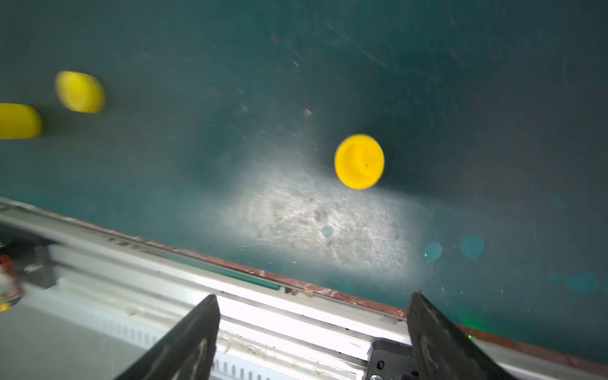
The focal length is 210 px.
(1) Toward the rail at (x=296, y=316), does the small yellow plastic paint jar at (x=359, y=161) need to move up or down in the image?
Solution: Down.
(2) Imagine the robot picked up the rail at (x=296, y=316) and placed it at the small yellow plastic paint jar at (x=359, y=161). Would it have moved the object closer to the camera or farther from the camera?
Solution: Closer.
(3) Does the small yellow plastic paint jar at (x=359, y=161) have a width larger than 2 cm?
Solution: Yes.
